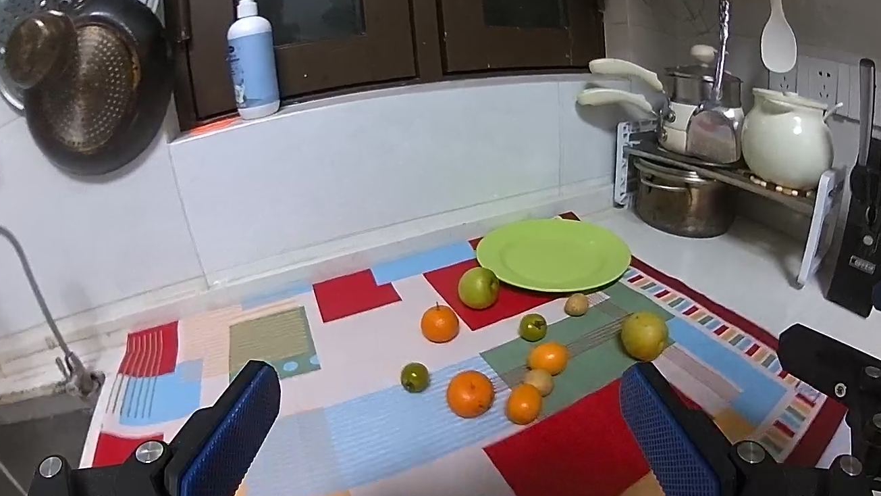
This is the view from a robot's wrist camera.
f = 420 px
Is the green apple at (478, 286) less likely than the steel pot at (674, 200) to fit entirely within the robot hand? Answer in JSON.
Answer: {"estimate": "no"}
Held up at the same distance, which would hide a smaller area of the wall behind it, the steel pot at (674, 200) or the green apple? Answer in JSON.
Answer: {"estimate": "the green apple"}
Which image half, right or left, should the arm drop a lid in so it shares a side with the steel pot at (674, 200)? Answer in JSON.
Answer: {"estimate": "right"}
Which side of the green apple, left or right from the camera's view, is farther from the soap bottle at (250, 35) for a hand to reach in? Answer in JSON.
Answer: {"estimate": "right"}
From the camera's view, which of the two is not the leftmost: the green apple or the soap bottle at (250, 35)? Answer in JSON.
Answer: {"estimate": "the green apple"}
